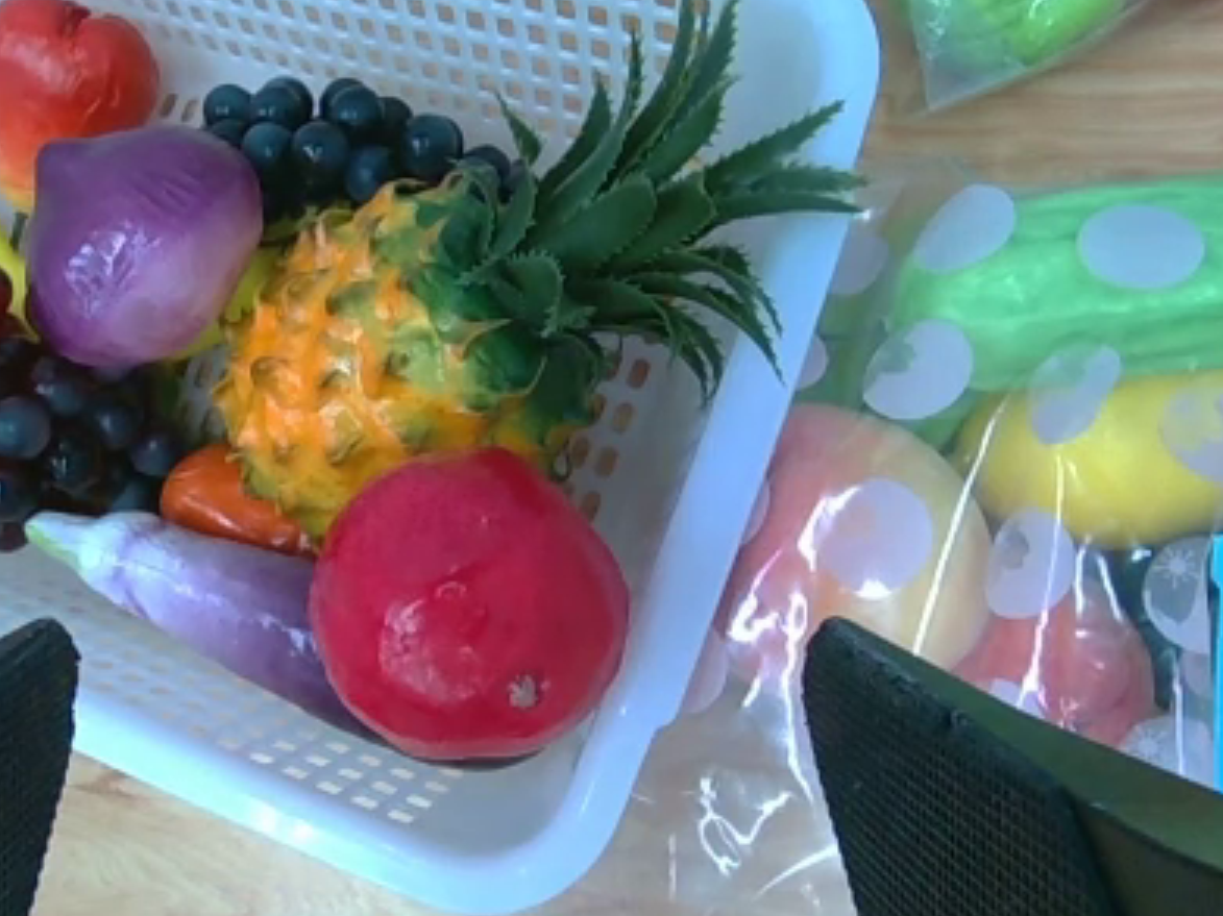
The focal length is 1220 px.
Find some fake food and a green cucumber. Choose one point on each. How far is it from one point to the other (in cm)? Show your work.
Fake food: at (1058, 448), depth ≈ 27.9 cm
Green cucumber: at (1152, 276), depth ≈ 27.1 cm
Gap across the image ≈ 4.2 cm
Depth gap = 27.9 − 27.1 = 0.8 cm
Distance = √(gap across the image² + depth gap²) = √(4.2² + 0.8²) = 4.3 cm
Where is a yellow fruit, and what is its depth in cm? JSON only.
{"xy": [1152, 464], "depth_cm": 28.1}
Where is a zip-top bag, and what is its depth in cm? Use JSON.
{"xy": [792, 839], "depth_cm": 37.2}
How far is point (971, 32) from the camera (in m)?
0.35
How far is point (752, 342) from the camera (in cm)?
29.7
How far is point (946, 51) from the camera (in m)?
0.36
